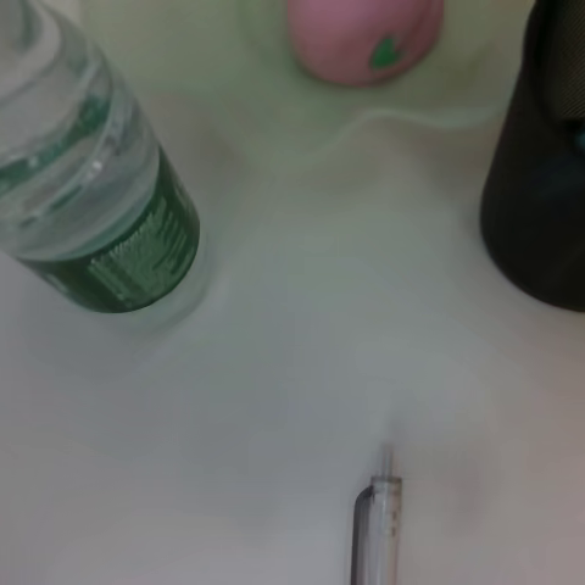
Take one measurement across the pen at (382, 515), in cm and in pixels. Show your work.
Real size ≈ 1.7 cm
Edge pixels: (353, 514), (402, 517)
Apparent size = √((402 - 353)² + (517 - 514)²) = 49 px
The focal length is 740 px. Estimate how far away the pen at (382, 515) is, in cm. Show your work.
Depth = focal length × real size / apparent size = 740 × 1.7 / 49 = 25.7 cm
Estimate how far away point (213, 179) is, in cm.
31.5
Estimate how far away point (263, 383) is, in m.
0.282
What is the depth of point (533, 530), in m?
0.254
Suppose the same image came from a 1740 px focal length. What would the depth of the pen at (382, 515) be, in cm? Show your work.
Depth = focal length × real size / apparent size = 1740 × 1.7 / 49 = 60.4 cm
